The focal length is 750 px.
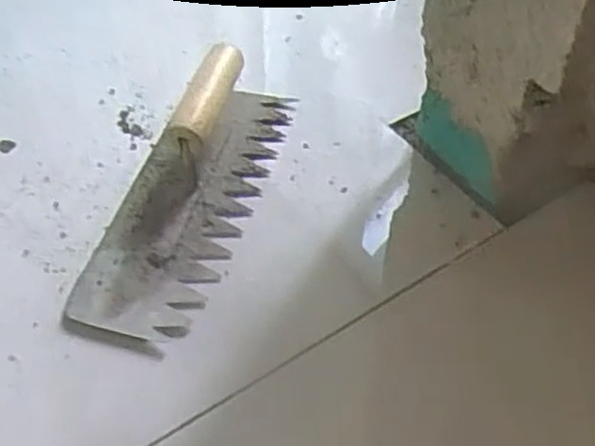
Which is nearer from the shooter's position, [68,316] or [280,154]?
[68,316]

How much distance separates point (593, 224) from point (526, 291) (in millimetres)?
79

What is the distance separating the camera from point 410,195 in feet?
2.05

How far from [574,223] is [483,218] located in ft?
0.24

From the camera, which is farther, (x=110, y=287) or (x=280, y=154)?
(x=280, y=154)

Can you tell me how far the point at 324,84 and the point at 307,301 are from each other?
24.6 cm

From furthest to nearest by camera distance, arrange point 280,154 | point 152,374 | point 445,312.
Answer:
1. point 280,154
2. point 445,312
3. point 152,374

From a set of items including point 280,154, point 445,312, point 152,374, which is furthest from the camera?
point 280,154

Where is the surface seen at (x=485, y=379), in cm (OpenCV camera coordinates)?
(14.4, 12.0, 57.1)

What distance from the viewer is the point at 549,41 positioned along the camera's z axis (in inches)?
19.11

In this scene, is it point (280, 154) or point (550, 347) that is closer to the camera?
point (550, 347)

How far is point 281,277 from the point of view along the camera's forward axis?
0.57 metres

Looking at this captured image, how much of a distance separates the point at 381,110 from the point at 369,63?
0.215ft

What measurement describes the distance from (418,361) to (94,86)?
15.60 inches

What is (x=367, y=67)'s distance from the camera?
728mm

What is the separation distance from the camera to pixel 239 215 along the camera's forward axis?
0.60 m

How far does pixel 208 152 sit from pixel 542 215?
28.2cm

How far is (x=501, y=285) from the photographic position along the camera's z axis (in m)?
0.59

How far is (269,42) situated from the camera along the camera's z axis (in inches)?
30.01

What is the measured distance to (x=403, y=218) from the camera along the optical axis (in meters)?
0.61

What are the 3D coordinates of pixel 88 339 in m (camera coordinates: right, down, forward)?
(-0.145, 0.081, 0.529)

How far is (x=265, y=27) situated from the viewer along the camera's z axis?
78.2cm

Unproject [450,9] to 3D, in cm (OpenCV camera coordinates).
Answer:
(11.3, -15.8, 55.3)
